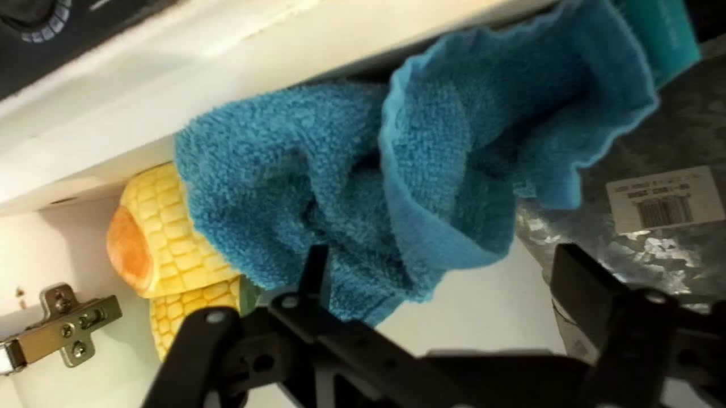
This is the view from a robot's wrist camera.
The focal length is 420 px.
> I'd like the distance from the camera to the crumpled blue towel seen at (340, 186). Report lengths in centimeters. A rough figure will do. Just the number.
14
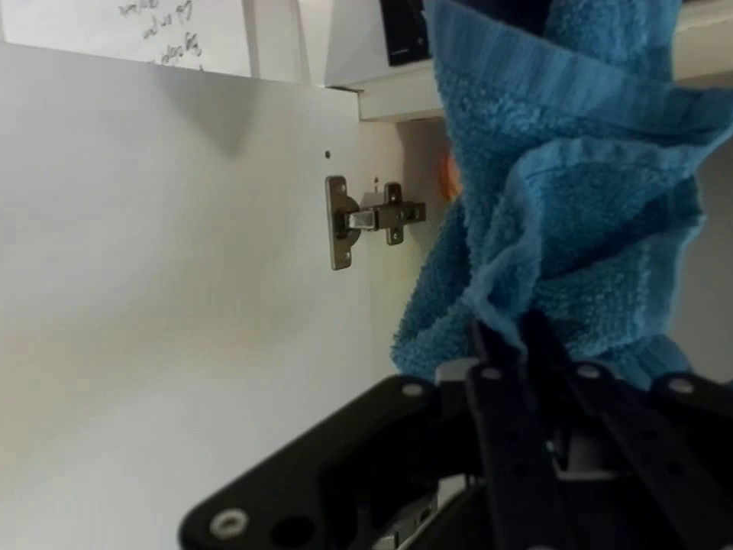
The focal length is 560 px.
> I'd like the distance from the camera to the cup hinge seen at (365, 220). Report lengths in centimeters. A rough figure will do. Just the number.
42
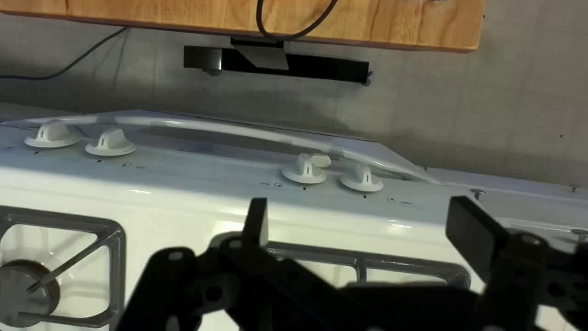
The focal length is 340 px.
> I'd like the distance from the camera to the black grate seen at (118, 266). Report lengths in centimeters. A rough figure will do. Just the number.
39
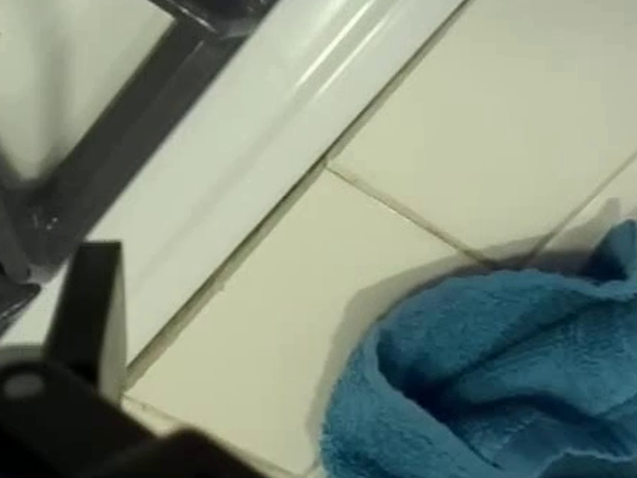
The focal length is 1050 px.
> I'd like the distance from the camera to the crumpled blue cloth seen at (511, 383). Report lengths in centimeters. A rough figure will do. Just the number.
36
